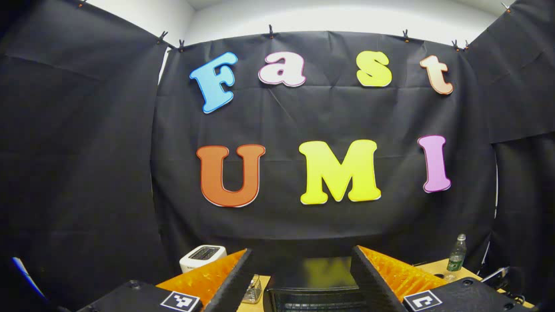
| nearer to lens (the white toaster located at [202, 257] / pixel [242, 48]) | the white toaster located at [202, 257] |
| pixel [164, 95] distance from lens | 92.1 cm |
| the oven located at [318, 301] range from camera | 46.4 cm |
